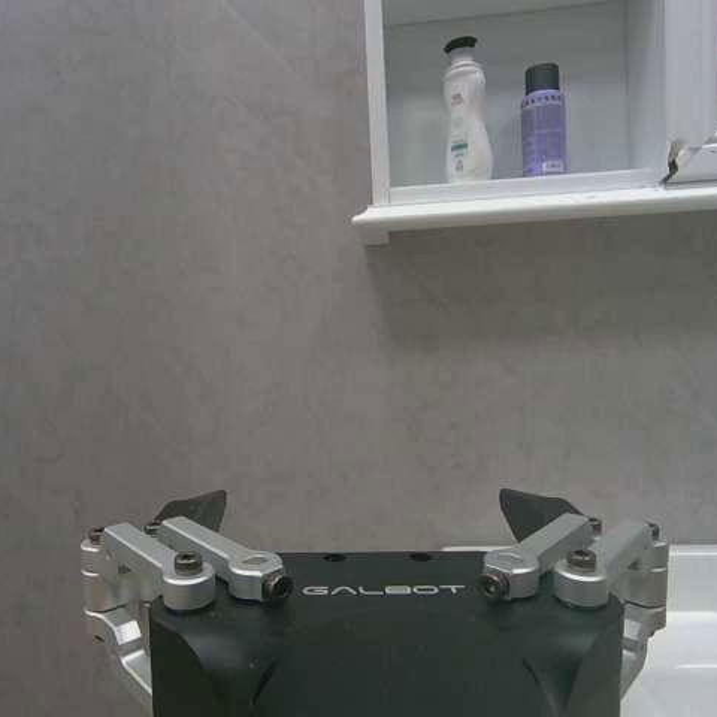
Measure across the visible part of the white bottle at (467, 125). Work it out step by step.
Actual span ≈ 14.2 cm
Endpoints: (463, 38), (470, 179)
Span in the image = √((470 - 463)² + (179 - 38)²) = 141 px
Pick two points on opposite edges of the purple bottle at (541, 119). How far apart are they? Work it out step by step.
Actual span ≈ 4.2 cm
Endpoints: (522, 120), (565, 118)
Span in the image = √((565 - 522)² + (120 - 118)²) = 43 px
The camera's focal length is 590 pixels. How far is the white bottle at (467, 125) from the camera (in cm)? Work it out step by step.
Distance = focal length × actual span / span in the image = 590 × 14.2 / 141 = 59.4 cm
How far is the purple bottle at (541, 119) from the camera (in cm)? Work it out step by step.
Distance = focal length × actual span / span in the image = 590 × 4.2 / 43 = 57.6 cm
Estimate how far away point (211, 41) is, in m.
0.695
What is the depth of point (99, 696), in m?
0.786
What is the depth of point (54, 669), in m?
0.792
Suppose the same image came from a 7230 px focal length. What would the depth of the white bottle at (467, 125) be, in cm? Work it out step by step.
Distance = focal length × actual span / span in the image = 7230 × 14.2 / 141 = 728.1 cm
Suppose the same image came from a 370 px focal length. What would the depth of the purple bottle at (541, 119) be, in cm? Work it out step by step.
Distance = focal length × actual span / span in the image = 370 × 4.2 / 43 = 36.1 cm
